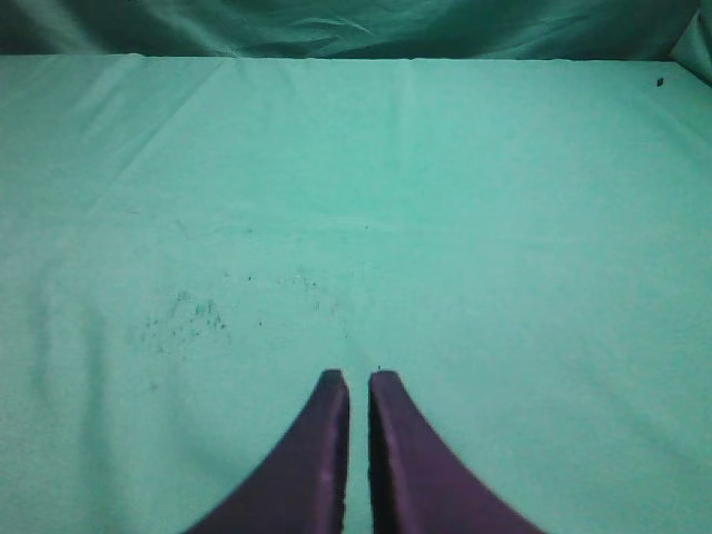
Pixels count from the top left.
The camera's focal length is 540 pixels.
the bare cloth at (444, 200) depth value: 0.417 m
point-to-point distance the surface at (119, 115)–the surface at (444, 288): 0.416 m
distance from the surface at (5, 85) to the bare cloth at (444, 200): 0.577 m
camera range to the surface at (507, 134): 0.496 m
